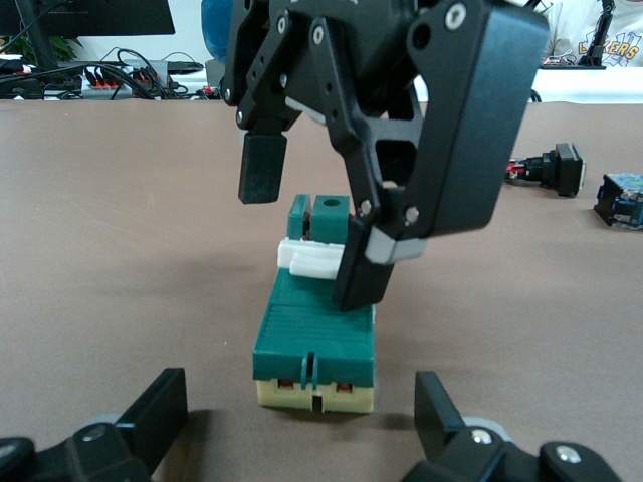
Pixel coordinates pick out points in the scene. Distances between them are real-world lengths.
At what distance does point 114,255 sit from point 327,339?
0.17 metres

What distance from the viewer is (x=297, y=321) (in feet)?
0.49

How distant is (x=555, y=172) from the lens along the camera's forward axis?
33.6 cm

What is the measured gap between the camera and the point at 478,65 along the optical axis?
9.2 cm

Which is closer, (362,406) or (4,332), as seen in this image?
(362,406)

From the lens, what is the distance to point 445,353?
0.570 ft

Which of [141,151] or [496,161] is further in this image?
[141,151]

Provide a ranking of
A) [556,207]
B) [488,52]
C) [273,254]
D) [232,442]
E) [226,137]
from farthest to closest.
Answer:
1. [226,137]
2. [556,207]
3. [273,254]
4. [232,442]
5. [488,52]

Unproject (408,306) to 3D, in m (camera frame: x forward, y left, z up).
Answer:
(0.203, -0.044, -0.032)

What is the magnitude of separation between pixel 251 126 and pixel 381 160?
7.7 centimetres

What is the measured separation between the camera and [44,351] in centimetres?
17.4

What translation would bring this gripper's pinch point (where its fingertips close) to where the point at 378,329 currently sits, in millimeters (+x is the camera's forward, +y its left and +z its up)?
(23, -36, 22)

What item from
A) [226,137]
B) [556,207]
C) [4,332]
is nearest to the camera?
[4,332]

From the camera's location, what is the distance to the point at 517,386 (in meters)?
0.16

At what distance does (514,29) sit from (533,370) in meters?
0.14

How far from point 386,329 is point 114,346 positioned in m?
0.13

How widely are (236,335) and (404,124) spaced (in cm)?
12.1

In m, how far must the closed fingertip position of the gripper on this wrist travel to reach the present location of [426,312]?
0.08

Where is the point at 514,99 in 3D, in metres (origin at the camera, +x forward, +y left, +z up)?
(0.100, -0.049, 0.038)

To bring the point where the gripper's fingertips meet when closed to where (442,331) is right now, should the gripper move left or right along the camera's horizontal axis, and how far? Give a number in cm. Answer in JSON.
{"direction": "right", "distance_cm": 6.7}

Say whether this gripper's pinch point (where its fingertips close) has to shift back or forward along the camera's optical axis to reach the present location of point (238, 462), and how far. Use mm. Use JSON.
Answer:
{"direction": "back", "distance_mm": 33}

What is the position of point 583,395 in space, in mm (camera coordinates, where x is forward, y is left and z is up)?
(154, -104, -60)

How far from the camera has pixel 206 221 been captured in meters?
0.29

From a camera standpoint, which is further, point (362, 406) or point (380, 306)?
point (380, 306)

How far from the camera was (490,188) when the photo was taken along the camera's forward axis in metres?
0.11

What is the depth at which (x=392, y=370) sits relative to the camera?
16.6cm

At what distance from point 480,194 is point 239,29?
12.7 centimetres
